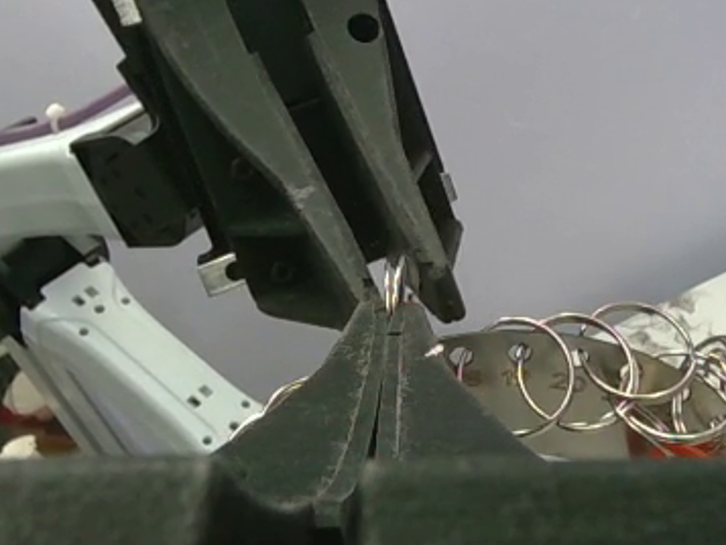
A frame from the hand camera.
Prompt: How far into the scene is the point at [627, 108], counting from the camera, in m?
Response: Looks like 0.710 meters.

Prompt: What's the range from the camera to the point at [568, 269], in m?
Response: Depth: 0.766 meters.

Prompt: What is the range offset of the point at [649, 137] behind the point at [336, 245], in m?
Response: The point at [649, 137] sits 0.549 meters further back.

